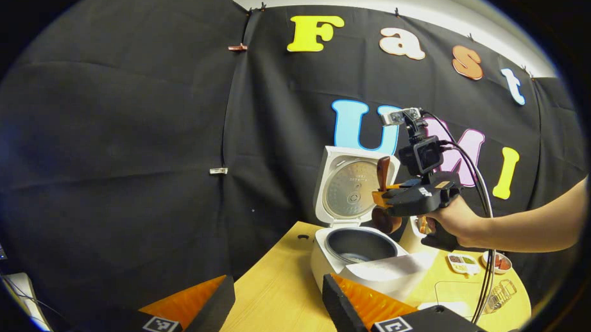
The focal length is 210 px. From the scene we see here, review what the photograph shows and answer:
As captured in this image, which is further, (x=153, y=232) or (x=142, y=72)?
(x=153, y=232)

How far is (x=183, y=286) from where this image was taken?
70.5 centimetres

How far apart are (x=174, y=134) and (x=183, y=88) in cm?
21.7

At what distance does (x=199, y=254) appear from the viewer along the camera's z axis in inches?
32.10

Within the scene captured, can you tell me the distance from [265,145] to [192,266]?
2.497 ft

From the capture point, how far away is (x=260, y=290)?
0.43 meters

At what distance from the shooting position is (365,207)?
1.987ft

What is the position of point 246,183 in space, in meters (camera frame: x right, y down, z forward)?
(-0.245, 0.098, 0.993)

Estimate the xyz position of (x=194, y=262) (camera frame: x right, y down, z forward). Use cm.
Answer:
(-47.4, 51.4, 78.6)

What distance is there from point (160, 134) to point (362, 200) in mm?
731

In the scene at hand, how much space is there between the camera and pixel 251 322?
310 millimetres

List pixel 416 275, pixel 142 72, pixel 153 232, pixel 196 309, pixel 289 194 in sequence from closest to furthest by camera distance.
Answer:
pixel 196 309, pixel 416 275, pixel 142 72, pixel 153 232, pixel 289 194

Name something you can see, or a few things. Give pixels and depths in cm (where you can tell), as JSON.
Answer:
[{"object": "brown wooden spoon", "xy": [385, 220]}, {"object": "forearm", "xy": [532, 225]}, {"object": "white rice cooker", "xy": [378, 270], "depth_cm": 33.0}, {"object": "wire rack", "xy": [496, 297]}, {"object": "round wooden table", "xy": [275, 257], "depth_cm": 61.2}]

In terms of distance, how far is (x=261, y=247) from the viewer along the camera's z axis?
1042mm

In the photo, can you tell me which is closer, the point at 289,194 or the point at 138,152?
the point at 138,152

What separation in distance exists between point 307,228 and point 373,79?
84.0cm

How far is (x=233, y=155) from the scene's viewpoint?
96.6 centimetres

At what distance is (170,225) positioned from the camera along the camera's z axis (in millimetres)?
674
